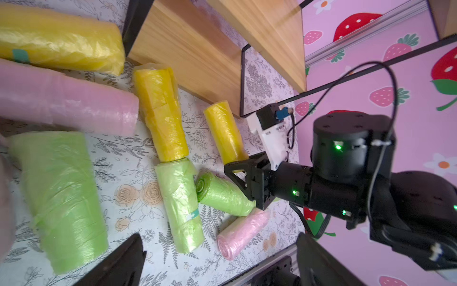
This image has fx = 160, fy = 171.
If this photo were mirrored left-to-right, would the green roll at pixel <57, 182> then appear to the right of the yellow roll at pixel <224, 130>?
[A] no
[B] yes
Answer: B
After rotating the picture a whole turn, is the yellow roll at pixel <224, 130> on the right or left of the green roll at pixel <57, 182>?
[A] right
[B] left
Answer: A
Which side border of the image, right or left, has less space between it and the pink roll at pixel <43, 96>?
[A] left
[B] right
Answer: A
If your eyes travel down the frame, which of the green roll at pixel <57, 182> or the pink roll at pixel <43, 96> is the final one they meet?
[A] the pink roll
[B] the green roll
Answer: B
